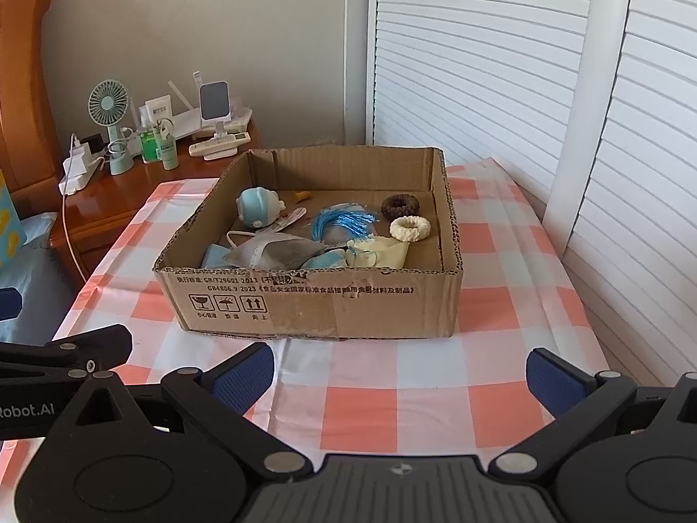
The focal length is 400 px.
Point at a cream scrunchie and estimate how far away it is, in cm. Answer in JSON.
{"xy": [410, 227], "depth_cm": 43.3}
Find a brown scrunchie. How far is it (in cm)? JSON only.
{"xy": [395, 206], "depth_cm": 46.7}
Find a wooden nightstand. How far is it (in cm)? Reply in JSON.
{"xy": [99, 211], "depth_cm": 58.9}
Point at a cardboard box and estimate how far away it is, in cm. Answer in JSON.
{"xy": [413, 301], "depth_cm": 30.2}
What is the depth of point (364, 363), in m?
0.318
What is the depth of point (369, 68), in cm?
100.7
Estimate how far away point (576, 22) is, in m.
0.389
